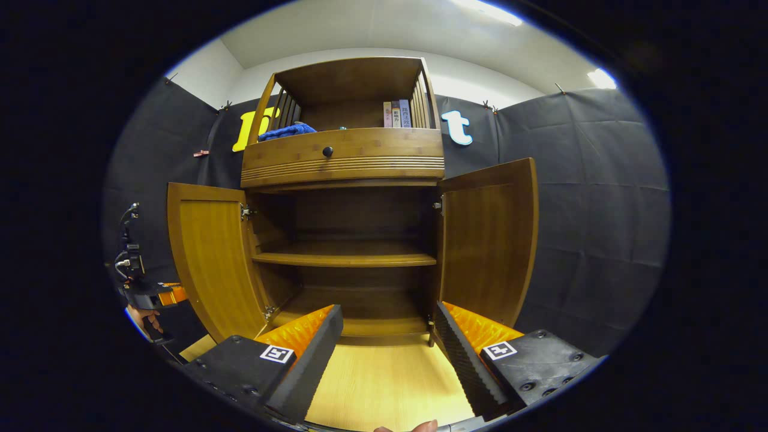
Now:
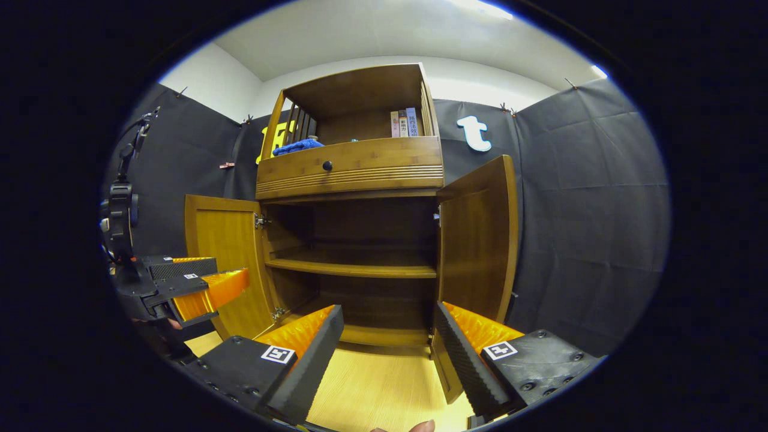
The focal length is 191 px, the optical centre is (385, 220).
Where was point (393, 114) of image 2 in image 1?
[386, 104]
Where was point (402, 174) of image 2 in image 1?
[405, 163]
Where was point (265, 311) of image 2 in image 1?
[255, 310]
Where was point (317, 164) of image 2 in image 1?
[314, 150]
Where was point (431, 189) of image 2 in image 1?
[431, 180]
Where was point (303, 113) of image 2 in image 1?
[290, 99]
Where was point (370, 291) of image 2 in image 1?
[356, 283]
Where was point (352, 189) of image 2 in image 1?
[354, 177]
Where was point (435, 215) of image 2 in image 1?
[437, 204]
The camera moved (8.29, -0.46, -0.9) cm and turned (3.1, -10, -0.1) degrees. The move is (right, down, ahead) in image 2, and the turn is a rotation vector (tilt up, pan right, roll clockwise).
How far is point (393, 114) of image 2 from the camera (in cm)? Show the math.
Match in image 1: (386, 104)
Lens distortion: too large to triangulate
Estimated depth ≈ 67.3 cm
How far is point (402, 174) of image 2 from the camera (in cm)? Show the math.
Match in image 1: (405, 163)
Lens distortion: too large to triangulate
Estimated depth ≈ 43.1 cm
